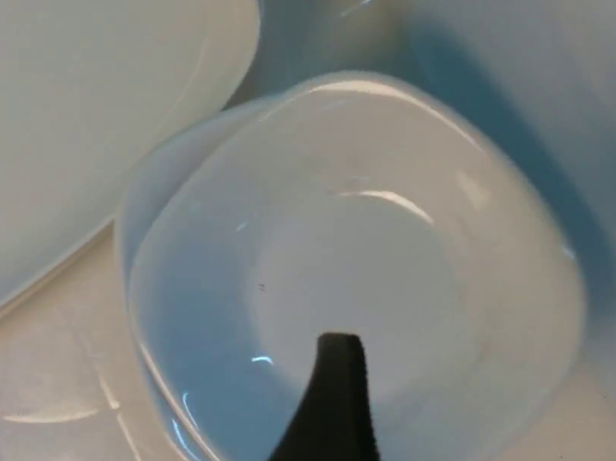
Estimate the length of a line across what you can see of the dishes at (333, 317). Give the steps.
Physical size: about 12.5 cm
Edge pixels: (204, 442), (503, 155)
Apparent size = sqrt((503 - 204)^2 + (442 - 155)^2) = 414 px
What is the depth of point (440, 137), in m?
0.203
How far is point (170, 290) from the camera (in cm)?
22.2
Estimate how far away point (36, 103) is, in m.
0.270
